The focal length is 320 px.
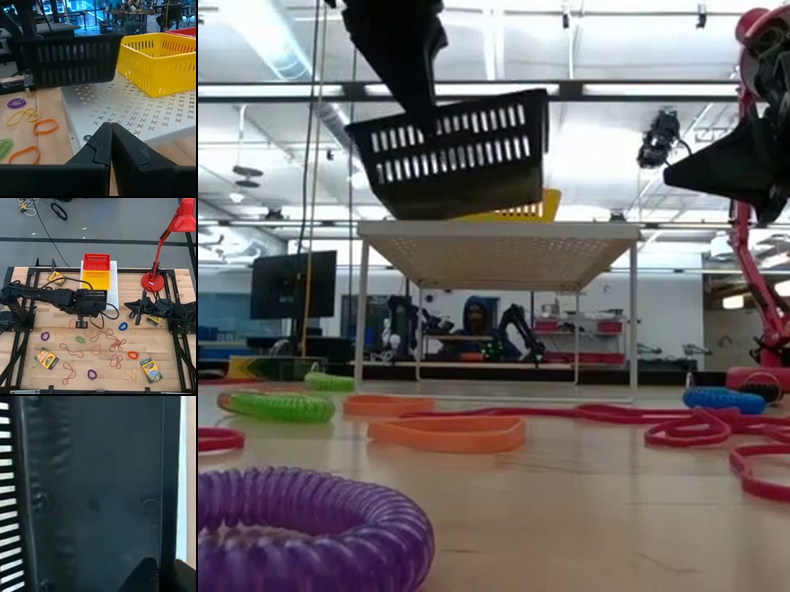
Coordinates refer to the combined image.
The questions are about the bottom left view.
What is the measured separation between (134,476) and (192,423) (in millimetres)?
164

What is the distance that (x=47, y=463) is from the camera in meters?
0.173

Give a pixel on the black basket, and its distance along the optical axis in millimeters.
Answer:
(84, 489), 166 millimeters

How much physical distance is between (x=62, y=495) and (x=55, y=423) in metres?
0.037

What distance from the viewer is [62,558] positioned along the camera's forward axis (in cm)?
17.5

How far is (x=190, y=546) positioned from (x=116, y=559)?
148mm

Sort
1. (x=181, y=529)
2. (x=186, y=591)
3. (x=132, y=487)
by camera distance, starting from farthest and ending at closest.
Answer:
(x=181, y=529)
(x=132, y=487)
(x=186, y=591)

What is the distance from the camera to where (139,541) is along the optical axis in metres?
0.158

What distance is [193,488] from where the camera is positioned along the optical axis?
0.290 m

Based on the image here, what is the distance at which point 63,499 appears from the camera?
0.171 metres

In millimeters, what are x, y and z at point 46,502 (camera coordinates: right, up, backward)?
(-27, -5, -175)

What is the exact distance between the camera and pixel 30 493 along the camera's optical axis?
17.8 cm

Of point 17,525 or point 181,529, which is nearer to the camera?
point 17,525

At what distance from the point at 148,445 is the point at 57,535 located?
69 millimetres

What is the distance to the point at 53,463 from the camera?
17.1cm

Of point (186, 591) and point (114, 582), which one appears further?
point (114, 582)

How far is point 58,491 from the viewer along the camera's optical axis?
0.172 meters

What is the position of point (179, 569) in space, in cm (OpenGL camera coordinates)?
(2.4, -2.3, -9.1)
